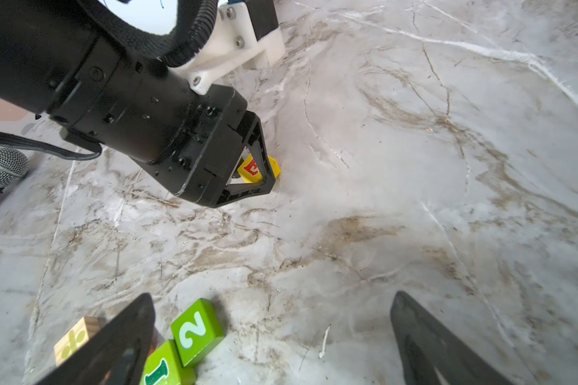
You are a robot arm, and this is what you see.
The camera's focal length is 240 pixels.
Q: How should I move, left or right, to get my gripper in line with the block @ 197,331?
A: Pretty sure it's left.
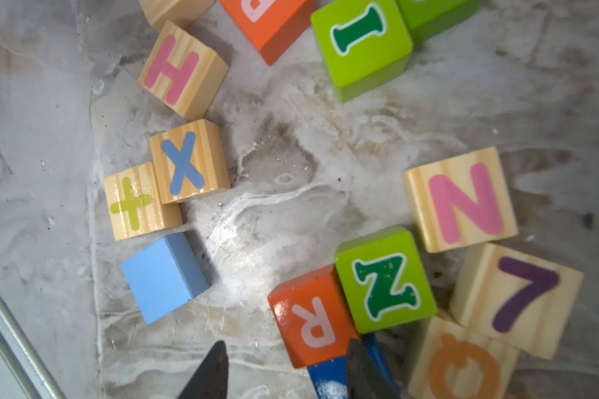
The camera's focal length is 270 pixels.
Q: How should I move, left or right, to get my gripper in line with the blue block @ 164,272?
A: Pretty sure it's left.
